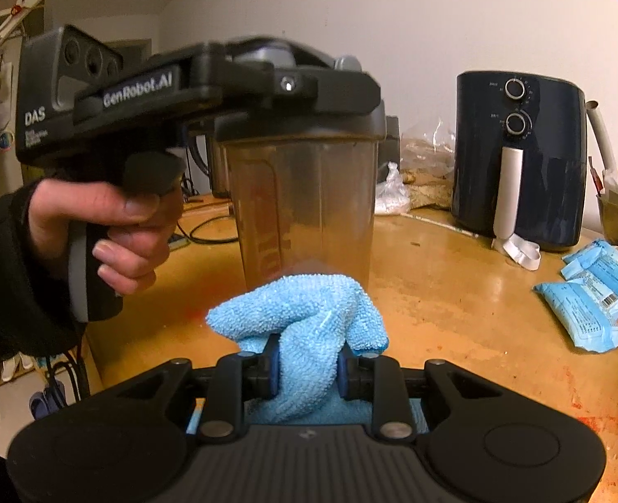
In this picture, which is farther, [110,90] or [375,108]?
[375,108]

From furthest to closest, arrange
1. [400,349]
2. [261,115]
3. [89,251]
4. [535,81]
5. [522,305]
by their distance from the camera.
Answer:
[535,81]
[522,305]
[400,349]
[89,251]
[261,115]

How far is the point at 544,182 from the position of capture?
1.172ft

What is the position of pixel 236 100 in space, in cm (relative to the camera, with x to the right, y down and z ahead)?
(-2.4, -5.1, 9.3)

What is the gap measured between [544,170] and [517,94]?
0.397ft

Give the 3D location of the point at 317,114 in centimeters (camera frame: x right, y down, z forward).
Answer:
(0.3, -5.5, 11.3)

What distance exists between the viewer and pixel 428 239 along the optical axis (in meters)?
0.454

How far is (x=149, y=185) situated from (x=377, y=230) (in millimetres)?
411

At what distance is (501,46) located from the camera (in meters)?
0.612

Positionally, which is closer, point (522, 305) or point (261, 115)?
point (261, 115)

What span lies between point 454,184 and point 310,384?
525 mm

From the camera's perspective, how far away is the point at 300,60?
135 mm

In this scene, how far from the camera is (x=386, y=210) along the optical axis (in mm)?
587

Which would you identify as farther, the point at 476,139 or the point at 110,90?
the point at 476,139

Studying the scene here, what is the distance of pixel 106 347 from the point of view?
8.85 inches

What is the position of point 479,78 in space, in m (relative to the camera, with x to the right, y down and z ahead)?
(0.277, -0.285, 0.383)

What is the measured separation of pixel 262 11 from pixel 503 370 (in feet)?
5.559

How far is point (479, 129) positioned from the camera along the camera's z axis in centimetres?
41.6

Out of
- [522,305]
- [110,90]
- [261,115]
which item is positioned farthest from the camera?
[522,305]

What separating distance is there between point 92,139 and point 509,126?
19.43 inches

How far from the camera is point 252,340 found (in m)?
0.117

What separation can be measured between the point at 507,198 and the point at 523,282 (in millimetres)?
122

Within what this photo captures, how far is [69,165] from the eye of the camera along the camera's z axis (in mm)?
128
